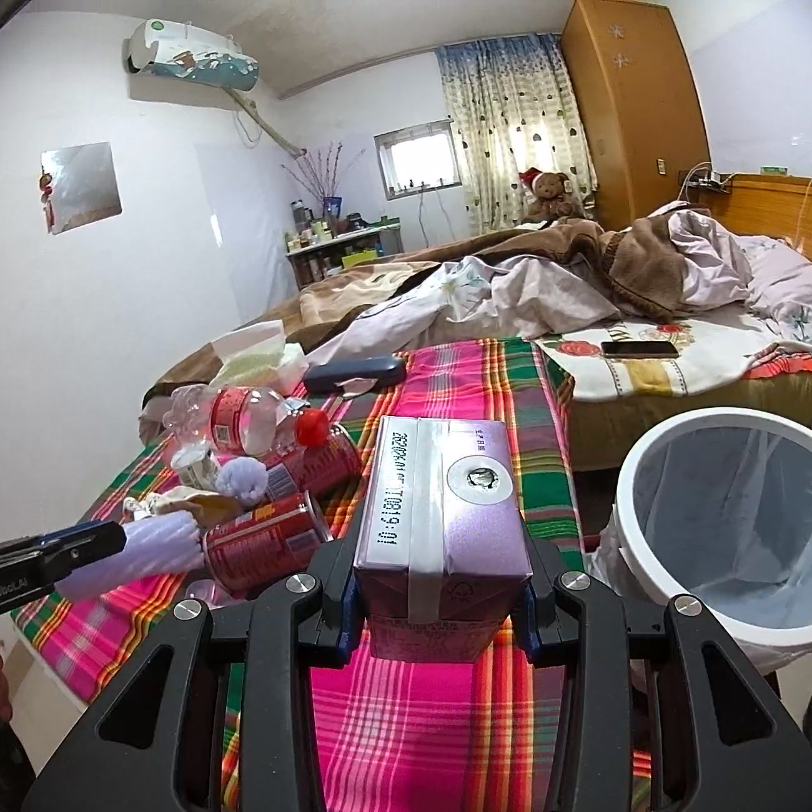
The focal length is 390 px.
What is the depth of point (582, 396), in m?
0.609
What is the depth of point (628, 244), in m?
0.830
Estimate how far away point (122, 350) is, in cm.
118.7
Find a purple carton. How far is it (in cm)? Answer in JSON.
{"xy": [441, 565], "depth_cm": 7.2}
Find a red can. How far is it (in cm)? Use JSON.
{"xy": [272, 542], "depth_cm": 22.5}
